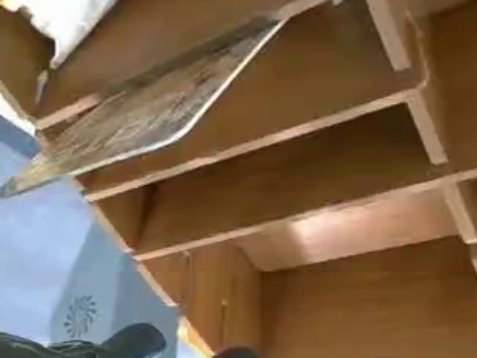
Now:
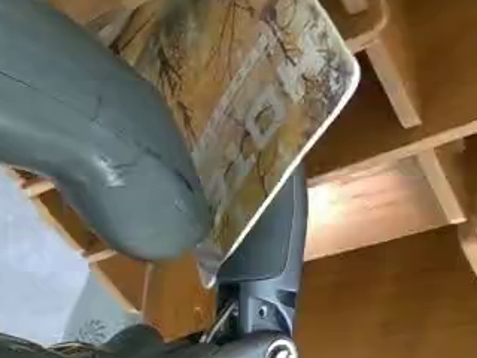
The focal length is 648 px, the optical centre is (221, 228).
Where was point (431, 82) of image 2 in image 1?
[457, 124]
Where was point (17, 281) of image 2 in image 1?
[5, 255]
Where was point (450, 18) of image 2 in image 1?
[472, 70]
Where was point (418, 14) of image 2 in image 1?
[443, 63]
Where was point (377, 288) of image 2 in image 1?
[389, 290]
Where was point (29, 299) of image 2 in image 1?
[16, 273]
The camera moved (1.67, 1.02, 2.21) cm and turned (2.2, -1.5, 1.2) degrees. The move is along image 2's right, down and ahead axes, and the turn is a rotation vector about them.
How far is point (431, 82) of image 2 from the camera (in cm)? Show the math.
Same point in image 1: (457, 124)
Lens distortion: small
Without the rotation = (457, 124) rotated by (-2.2, 1.5, -1.2) degrees = (473, 143)
Parallax in y = 143 - 82 = 61 px
Pixels from centre = 143 - 228 = -85 px
Depth = (focal length * move down - pixels from centre * move ahead) / parallax = (648 * 1.02 - (-85) * 2.21) / 61 = (660.96 - (-187.85)) / 61 = 848.81 / 61 = 13.9 cm
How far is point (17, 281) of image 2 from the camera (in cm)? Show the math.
Same point in image 1: (5, 255)
Lens distortion: small
Without the rotation = (5, 255) rotated by (-2.2, 1.5, -1.2) degrees = (24, 284)
Parallax in x = 24 - 17 = 7 px, too small to triangulate
Depth by eye ≈ 213.1 cm
